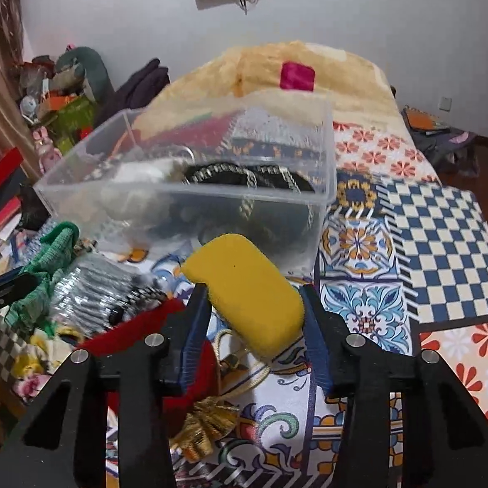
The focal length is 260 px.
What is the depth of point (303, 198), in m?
0.126
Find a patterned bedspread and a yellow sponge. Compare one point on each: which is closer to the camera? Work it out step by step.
Patterned bedspread: at (446, 237), depth ≈ 18.3 cm
Yellow sponge: at (247, 286), depth ≈ 11.3 cm
Depths: 11.3 < 18.3
Closer: yellow sponge
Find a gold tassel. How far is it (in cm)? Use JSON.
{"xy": [205, 419], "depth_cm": 10.1}
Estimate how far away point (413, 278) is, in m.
0.164
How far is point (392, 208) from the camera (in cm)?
21.4
